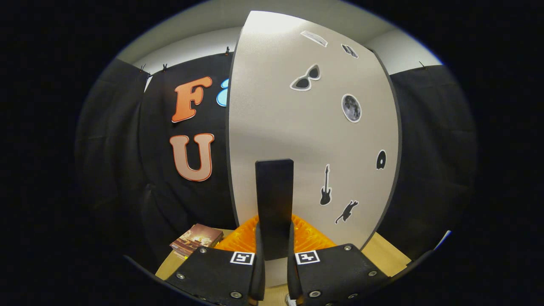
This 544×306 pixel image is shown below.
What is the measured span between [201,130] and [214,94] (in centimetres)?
25.4

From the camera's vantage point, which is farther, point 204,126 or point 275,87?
point 204,126

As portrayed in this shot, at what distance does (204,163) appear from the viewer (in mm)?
698

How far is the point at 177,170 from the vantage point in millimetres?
694

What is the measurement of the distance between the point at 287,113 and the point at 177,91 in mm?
920

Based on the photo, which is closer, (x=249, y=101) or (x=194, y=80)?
(x=249, y=101)

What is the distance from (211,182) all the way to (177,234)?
0.689 m

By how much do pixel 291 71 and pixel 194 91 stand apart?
78.5cm

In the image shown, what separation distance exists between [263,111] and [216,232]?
2.278ft

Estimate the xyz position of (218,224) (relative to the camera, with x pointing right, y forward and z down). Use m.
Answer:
(-0.372, 0.759, 0.491)

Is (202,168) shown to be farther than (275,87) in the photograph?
Yes

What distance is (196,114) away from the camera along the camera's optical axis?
2.199 feet

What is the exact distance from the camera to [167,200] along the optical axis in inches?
27.70

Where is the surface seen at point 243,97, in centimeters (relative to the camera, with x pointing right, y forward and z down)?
(-4.1, 15.5, -8.7)

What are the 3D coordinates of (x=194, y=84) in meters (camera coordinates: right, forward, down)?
(-0.511, 0.644, -0.532)

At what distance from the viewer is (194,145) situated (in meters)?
0.687

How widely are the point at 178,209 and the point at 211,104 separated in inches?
32.15

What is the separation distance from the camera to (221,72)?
656mm

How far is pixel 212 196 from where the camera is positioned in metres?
0.732

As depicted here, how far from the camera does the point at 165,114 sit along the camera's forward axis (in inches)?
25.35

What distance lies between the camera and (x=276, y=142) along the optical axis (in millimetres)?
173
